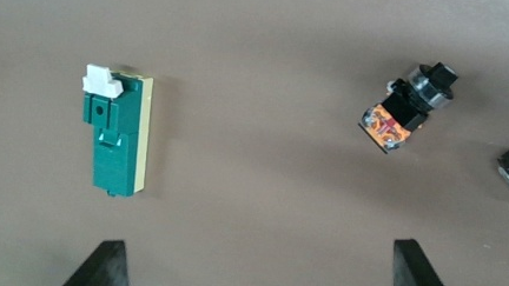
**Checking alignment with the black button located at (408,107): does the arm go left or right? Answer in a sentence.**
To center on the black button located at (408,107), the arm must translate right.

**Sideways move to line up with the switch located at (118,132), please. Answer in a sentence.**
Relative to the jaws, the side-to-side position of the switch located at (118,132) is 5.9 in left.

**State the up/down offset of the black button located at (408,107) from the gripper's pointing line in the tool frame. Answer in a sentence.**
The up/down offset of the black button located at (408,107) from the tool axis, in the tool frame, is 1.0 in up.

